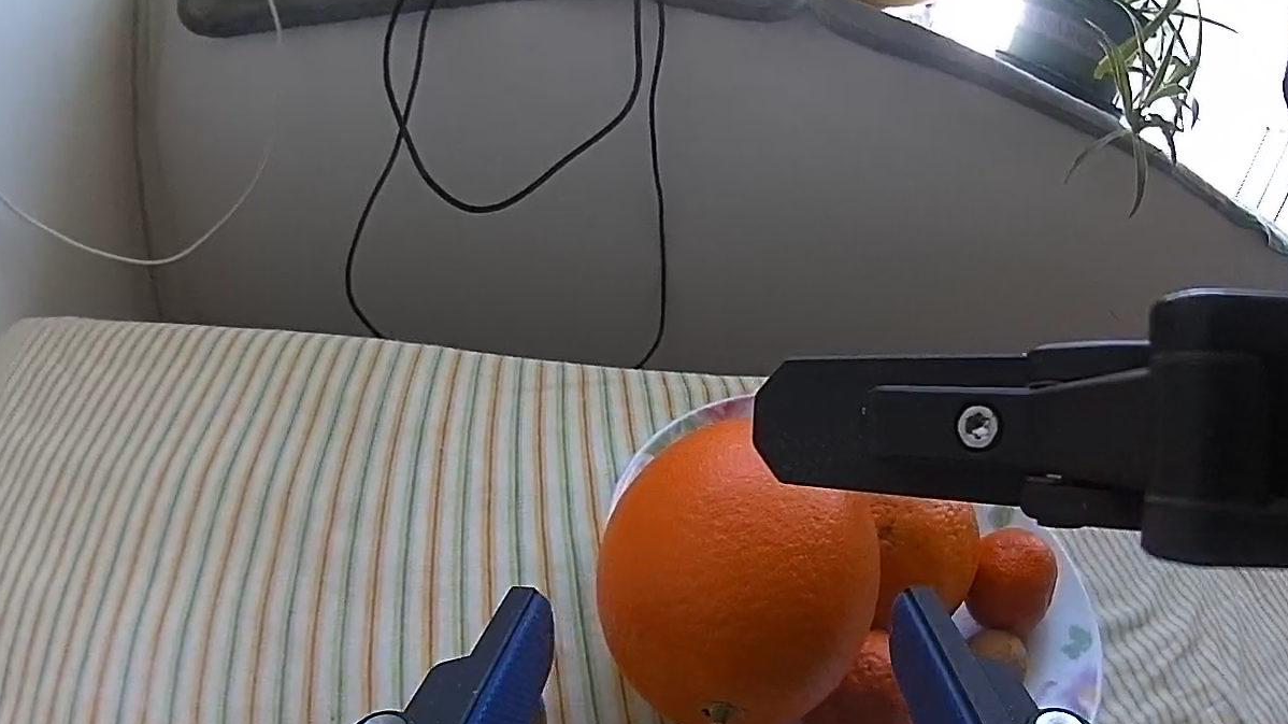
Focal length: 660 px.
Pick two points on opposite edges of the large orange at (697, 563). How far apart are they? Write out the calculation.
Physical size ≈ 6.1 cm
Endpoints: (615, 508), (850, 665)
Apparent size = sqrt((850 - 615)^2 + (665 - 508)^2) = 283 px
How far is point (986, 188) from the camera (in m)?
0.494
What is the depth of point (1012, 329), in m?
0.603
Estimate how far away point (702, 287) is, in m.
0.506
